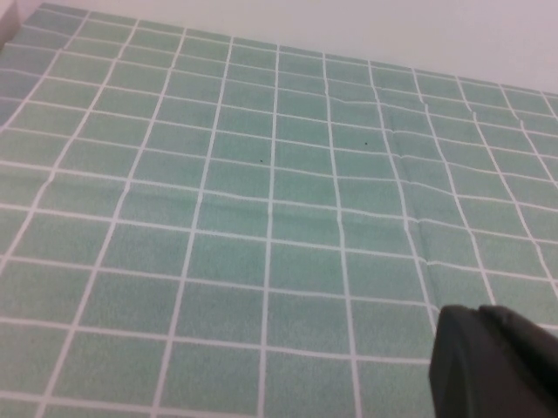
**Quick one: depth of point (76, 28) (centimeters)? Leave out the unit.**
67.9

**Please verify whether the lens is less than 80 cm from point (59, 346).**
yes

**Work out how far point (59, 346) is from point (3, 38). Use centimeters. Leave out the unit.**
44.4

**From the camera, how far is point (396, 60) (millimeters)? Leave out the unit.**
736

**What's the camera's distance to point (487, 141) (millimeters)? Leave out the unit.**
613

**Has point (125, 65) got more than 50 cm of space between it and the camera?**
yes

